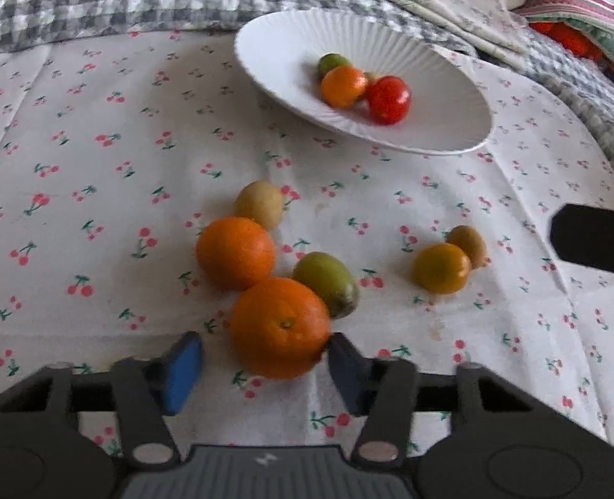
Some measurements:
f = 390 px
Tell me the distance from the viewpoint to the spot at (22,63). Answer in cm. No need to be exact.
26 centimetres from the camera.
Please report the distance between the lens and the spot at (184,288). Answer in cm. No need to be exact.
It's roughly 18 centimetres from the lens.
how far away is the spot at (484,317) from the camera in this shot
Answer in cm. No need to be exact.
The camera is 21 centimetres from the spot at (484,317).
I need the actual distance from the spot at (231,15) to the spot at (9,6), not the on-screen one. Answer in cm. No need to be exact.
Roughly 24 centimetres in a straight line.
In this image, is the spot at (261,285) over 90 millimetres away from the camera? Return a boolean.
true
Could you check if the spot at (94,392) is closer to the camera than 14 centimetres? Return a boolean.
true
